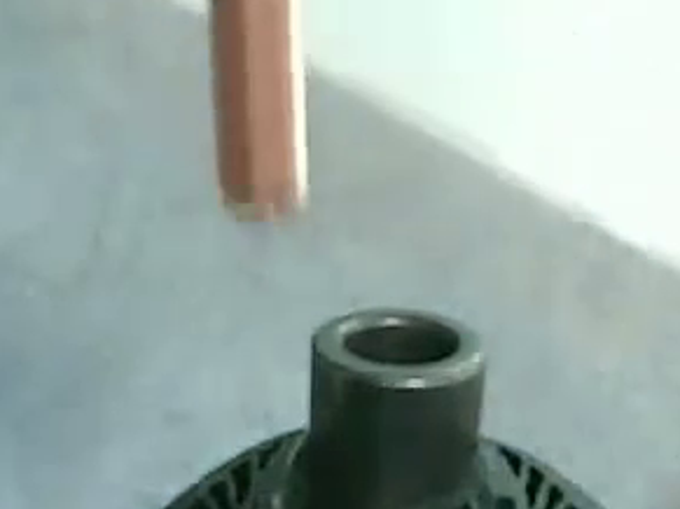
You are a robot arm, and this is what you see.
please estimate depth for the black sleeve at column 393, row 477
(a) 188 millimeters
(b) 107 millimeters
(b) 107 millimeters

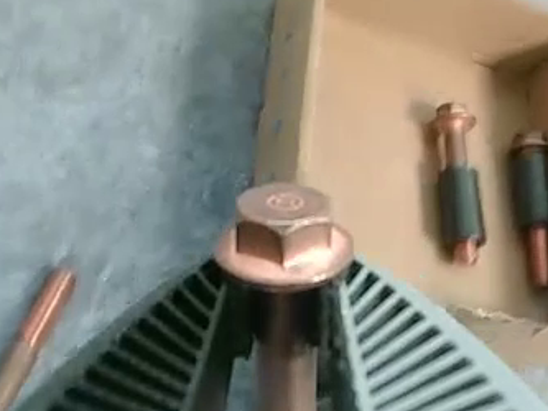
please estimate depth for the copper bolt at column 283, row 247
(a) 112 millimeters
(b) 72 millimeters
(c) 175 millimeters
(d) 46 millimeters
(a) 112 millimeters

